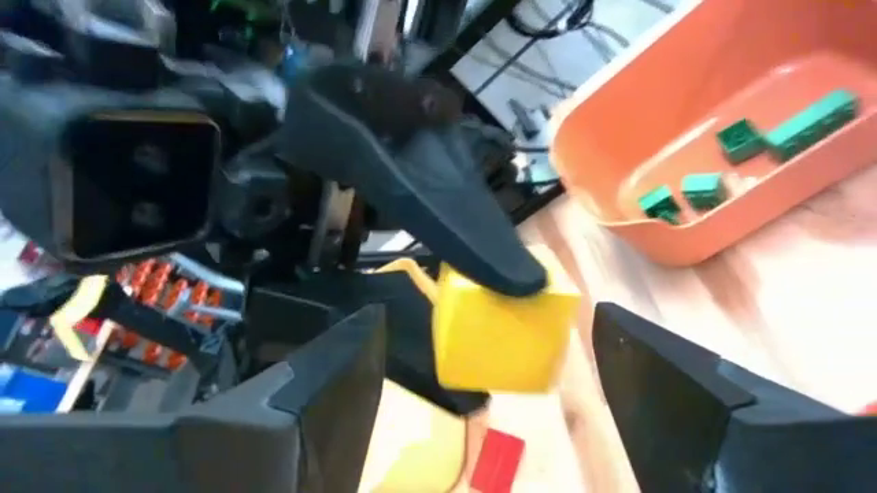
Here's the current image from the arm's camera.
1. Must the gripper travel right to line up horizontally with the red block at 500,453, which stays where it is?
yes
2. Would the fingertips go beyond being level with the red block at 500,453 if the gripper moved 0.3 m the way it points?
yes
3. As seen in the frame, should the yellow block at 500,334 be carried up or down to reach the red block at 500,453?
down
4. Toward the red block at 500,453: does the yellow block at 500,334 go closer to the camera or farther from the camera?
farther
